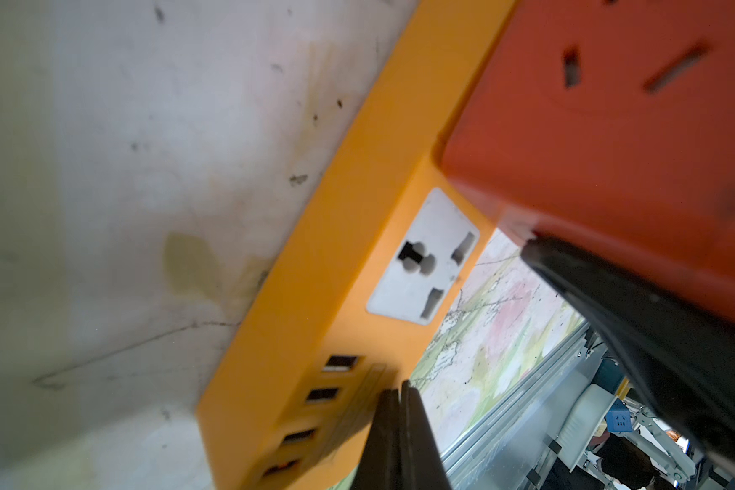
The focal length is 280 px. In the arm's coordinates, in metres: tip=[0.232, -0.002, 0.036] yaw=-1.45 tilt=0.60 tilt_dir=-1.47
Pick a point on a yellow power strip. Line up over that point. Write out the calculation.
Yellow power strip: pixel (333, 263)
Going straight down, the gripper lands at: (352, 341)
Offset right in the image: about -0.015 m
Offset up in the image: about 0.053 m
Image right, in the arm's axes = (cos(yaw), sin(yaw)) = (cos(-1.45), sin(-1.45)) = (0.121, -0.993)
Image up, in the arm's axes = (-sin(yaw), cos(yaw)) = (0.993, 0.121)
Move = offset right * image right + offset up * image up = -0.015 * (0.121, -0.993) + 0.053 * (0.993, 0.121) = (0.051, 0.021) m
New position = tip + move = (0.232, -0.002) + (0.051, 0.021) = (0.283, 0.019) m
Distance to move = sqrt(0.051^2 + 0.021^2) = 0.055 m
Lined up before the move (within 0.02 m)? 0.055 >= 0.02, so no
